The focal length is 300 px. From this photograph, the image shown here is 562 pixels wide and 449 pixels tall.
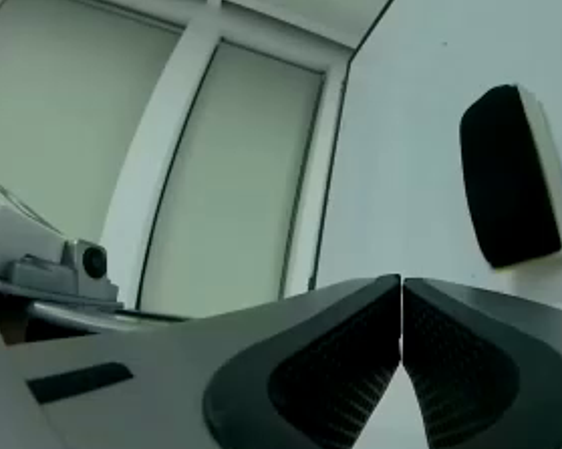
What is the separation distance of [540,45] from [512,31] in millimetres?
44

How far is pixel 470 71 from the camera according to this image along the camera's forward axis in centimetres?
23.2

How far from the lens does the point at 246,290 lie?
2.05 meters

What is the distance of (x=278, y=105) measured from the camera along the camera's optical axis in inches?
81.60

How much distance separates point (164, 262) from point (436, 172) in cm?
192.3

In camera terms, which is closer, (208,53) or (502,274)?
(502,274)

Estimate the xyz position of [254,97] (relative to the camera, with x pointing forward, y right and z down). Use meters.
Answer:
(2.050, -0.217, -0.846)

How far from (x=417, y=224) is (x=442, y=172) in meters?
0.06

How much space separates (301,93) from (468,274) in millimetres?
2111

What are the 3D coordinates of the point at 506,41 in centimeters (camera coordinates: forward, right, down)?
(18.1, 19.1, -15.5)

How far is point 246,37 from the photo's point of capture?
1950mm

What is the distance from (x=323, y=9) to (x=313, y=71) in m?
0.49

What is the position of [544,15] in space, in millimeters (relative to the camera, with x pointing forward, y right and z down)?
(136, 198, -156)

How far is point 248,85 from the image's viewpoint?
2.04 m

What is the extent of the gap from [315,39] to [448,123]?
2.13 m

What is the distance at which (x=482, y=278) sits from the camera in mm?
201

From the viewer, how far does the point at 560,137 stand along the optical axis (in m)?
0.13

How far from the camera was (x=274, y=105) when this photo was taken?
6.794 feet

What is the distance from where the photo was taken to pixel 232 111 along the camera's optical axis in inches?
79.77
